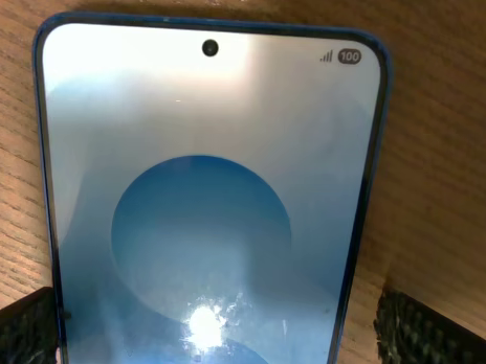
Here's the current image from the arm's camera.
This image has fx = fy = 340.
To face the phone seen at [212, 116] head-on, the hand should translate zero centimetres to the left and five centimetres up.
